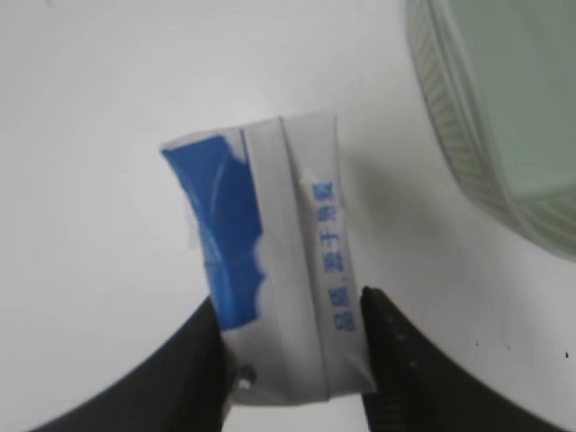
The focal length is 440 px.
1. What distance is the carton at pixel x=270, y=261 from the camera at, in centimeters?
9.4
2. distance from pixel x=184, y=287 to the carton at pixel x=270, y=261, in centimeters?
17.3
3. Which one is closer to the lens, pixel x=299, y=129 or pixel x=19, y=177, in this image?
pixel x=299, y=129
